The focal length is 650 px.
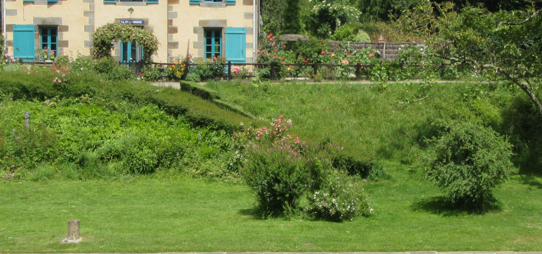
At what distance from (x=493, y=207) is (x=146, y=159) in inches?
298

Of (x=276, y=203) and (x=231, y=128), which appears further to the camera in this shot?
(x=231, y=128)

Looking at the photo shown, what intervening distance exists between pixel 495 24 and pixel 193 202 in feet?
26.9

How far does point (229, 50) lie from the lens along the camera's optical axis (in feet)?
86.9

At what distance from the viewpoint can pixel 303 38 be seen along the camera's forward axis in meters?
28.5

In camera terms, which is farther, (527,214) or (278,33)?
(278,33)

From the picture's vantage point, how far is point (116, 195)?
43.5ft

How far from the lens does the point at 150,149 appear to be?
15096 millimetres

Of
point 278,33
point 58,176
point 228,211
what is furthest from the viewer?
point 278,33

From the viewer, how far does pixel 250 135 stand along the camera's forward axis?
50.1ft

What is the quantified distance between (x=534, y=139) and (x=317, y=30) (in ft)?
69.0

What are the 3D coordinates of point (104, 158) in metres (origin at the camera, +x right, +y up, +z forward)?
(-3.71, -0.69, 15.10)

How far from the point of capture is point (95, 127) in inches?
627

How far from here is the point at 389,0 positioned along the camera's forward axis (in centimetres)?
4067

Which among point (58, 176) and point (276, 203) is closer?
point (276, 203)

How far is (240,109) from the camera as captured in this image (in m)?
17.6

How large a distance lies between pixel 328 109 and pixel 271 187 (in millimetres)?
8433

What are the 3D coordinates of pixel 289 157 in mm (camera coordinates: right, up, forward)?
(324, -514, 11052)

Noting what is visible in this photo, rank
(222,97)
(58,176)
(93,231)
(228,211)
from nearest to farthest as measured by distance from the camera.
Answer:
(93,231) → (228,211) → (58,176) → (222,97)

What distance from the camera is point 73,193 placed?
13.4m

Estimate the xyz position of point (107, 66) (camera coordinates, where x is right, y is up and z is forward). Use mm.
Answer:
(-4949, 1868, 20306)

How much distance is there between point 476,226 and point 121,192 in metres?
7.07

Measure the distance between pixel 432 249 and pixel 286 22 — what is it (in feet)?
98.0
